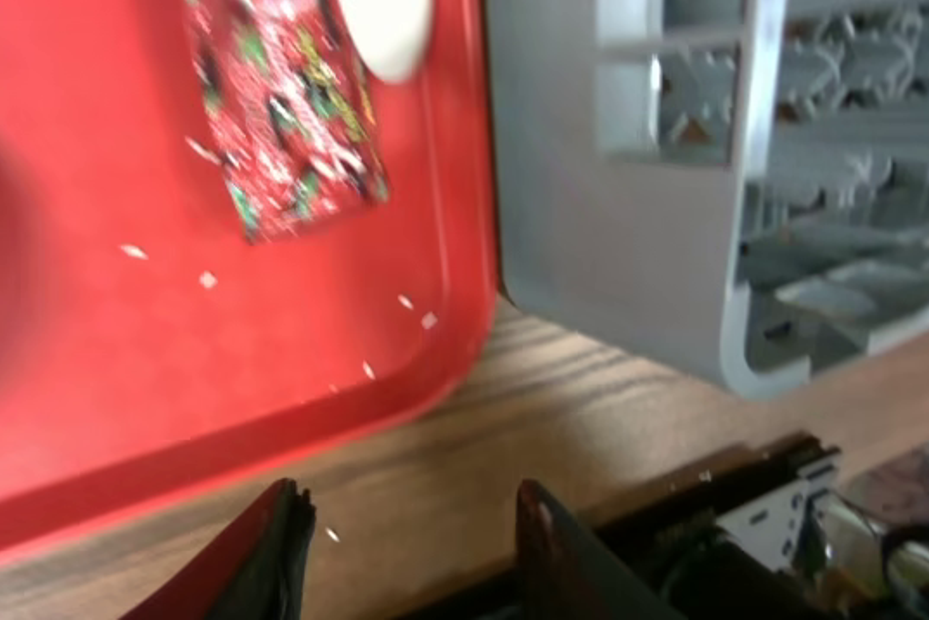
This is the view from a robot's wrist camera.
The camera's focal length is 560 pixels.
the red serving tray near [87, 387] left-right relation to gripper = left
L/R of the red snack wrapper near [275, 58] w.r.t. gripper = left
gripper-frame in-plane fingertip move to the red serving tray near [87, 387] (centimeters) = 10.4 to the left and 2.9 down
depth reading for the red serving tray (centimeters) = 18.0
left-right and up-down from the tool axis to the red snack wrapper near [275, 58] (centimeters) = 4.0 to the left and 6.6 up
